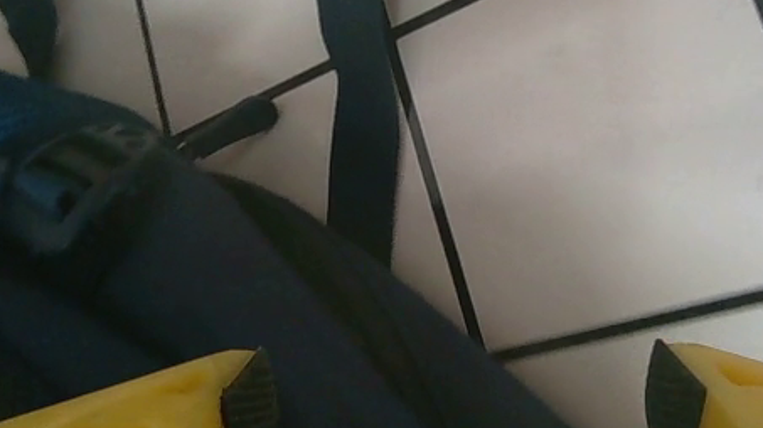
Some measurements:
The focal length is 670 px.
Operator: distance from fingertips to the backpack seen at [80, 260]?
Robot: roughly 11.5cm
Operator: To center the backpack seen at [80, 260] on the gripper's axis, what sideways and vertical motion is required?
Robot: left: 9.2cm, then down: 2.7cm
